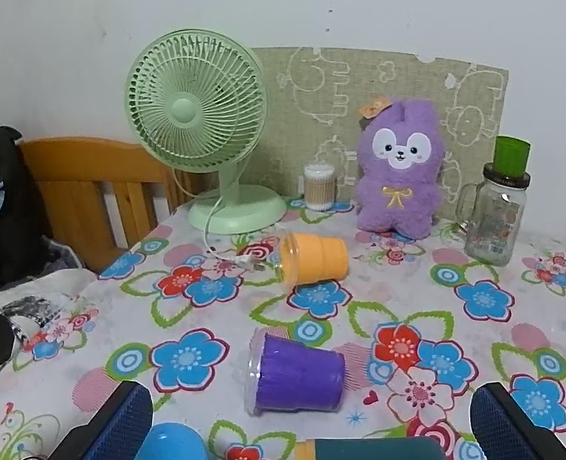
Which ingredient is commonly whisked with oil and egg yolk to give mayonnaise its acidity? Lemon juice or vinegar
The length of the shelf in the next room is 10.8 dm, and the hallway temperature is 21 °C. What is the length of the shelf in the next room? The shelf in the next room is 10.8 dm long.
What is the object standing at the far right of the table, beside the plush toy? A glass jar mug with a green lid
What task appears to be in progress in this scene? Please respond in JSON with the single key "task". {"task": "picking up or arranging objects on a table"}
The green desk fan located at <204, 123> is how far from the camera? Measure in meters. Tell me briefly. Roughly 0.507 m.
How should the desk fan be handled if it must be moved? Switch it off and lift by its base
